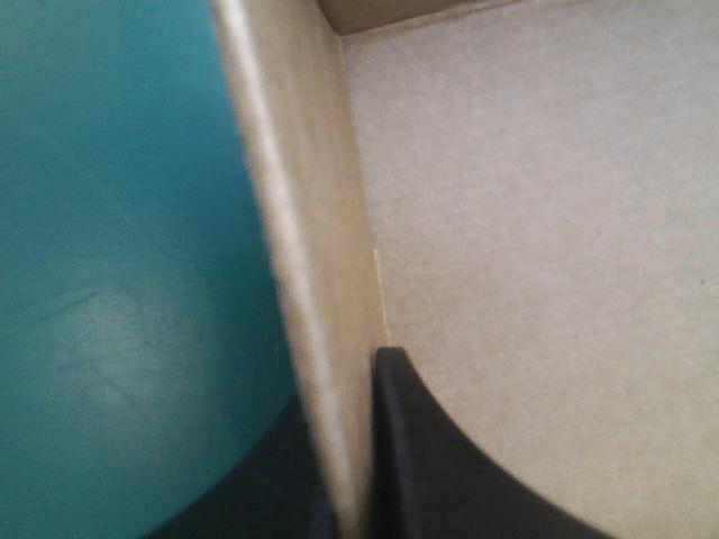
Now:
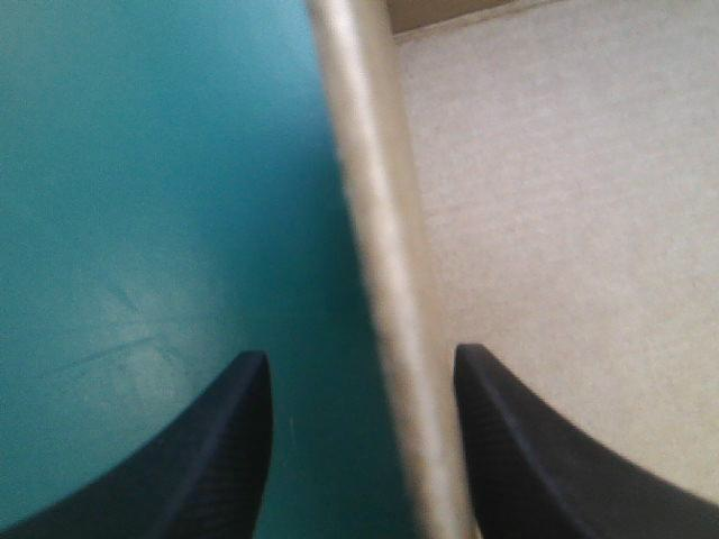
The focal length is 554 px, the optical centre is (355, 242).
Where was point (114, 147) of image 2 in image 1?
[150, 94]
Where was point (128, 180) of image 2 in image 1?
[161, 123]
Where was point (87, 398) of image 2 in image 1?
[107, 317]
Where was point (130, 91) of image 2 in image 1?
[169, 46]
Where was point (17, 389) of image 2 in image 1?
[44, 306]
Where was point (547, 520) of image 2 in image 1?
on the gripper
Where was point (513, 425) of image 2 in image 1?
on the gripper
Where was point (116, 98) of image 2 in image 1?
[156, 51]
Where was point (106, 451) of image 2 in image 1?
[120, 367]
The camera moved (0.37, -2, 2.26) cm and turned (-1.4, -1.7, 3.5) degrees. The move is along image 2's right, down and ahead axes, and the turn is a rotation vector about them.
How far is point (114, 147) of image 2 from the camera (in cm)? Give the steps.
Same point in image 1: (150, 94)
Lens distortion: small
With the camera's turn undone = (150, 94) rotated by (1.4, 1.7, -3.5) degrees = (158, 93)
Shift in y = 93 - 147 = -54 px
Pixels from centre = 93 - 242 = -149 px
Depth = (focal length × move down - pixels from centre × move ahead) / shift = (554 × (-2) - (-149) × 2.26) / (-54) = (-1108 - (-336.74)) / (-54) = -771.26 / (-54) = 14.3 cm
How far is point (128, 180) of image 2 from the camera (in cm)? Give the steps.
Same point in image 1: (161, 123)
Lens distortion: small
With the camera's turn undone = (161, 123) rotated by (1.4, 1.7, -3.5) degrees = (171, 122)
Shift in y = 122 - 180 = -58 px
Pixels from centre = 122 - 242 = -120 px
Depth = (focal length × move down - pixels from centre × move ahead) / shift = (554 × (-2) - (-120) × 2.26) / (-58) = (-1108 - (-271.2)) / (-58) = -836.8 / (-58) = 14.4 cm
